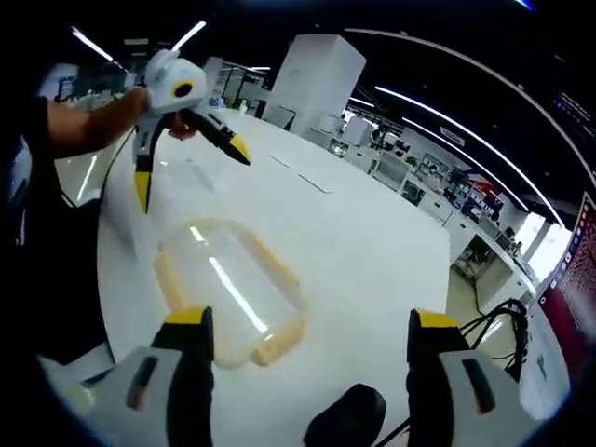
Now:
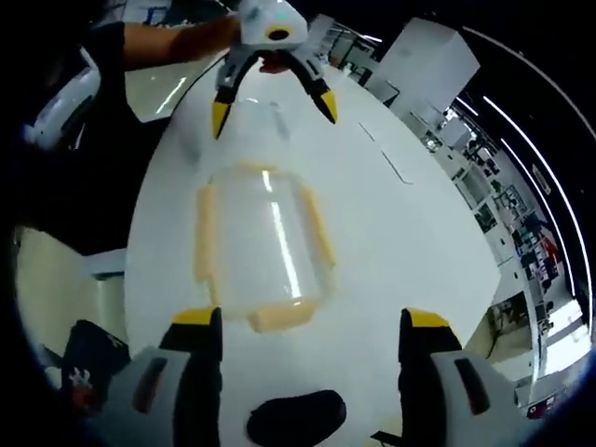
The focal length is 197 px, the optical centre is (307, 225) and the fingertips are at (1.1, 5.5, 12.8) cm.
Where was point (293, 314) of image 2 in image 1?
[286, 337]
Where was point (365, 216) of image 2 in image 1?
[307, 235]
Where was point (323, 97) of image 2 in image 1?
[232, 142]
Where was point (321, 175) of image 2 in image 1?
[255, 213]
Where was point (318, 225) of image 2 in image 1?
[272, 256]
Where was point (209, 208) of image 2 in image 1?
[169, 272]
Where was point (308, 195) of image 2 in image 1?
[253, 236]
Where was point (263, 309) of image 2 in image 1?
[259, 342]
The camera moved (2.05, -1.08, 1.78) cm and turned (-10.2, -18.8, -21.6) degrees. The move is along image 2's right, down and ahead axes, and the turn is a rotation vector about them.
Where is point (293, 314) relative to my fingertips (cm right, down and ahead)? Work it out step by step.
Same point in image 1: (286, 337)
Lens distortion: too large to triangulate
Depth by eye ≈ 18.9 cm
Right of the camera ≈ -1.5 cm
Down from the camera ≈ 9.2 cm
From the fingertips = (right, down, depth) − fingertips = (-1.5, 9.2, 18.9) − (1.1, 5.5, 12.8) = (-2.6, 3.7, 6.1) cm
Would closing now pinch that exact spot? no
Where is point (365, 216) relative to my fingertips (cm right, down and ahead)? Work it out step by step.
Same point in image 1: (307, 235)
Lens distortion: too large to triangulate
Depth by eye ≈ 33.5 cm
Right of the camera ≈ 10.2 cm
Down from the camera ≈ -1.7 cm
From the fingertips = (right, down, depth) − fingertips = (10.2, -1.7, 33.5) − (1.1, 5.5, 12.8) = (9.1, -7.2, 20.7) cm
Would closing now pinch that exact spot? no
